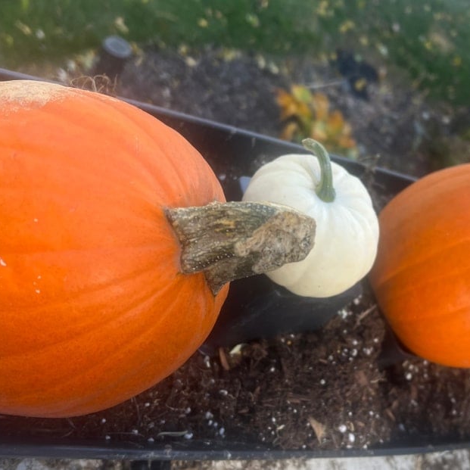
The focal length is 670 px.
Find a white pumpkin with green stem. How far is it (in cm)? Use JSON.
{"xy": [329, 215], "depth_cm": 43.4}
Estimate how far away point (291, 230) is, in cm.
34.8
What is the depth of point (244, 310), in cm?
48.3
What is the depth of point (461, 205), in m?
0.539
